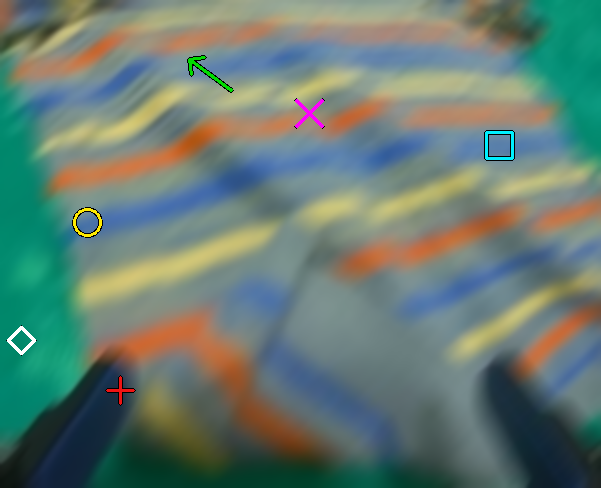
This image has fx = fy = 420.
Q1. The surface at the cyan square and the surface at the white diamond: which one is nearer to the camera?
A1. The surface at the white diamond

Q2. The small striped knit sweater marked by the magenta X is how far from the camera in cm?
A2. Approximately 20.8cm

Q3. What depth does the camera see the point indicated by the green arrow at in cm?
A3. Approximately 20.5cm

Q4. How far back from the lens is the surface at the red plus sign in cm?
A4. Approximately 10.2cm

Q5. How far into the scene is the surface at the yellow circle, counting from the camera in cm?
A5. Approximately 15.7cm

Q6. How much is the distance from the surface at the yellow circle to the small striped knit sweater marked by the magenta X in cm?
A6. Approximately 11.9cm

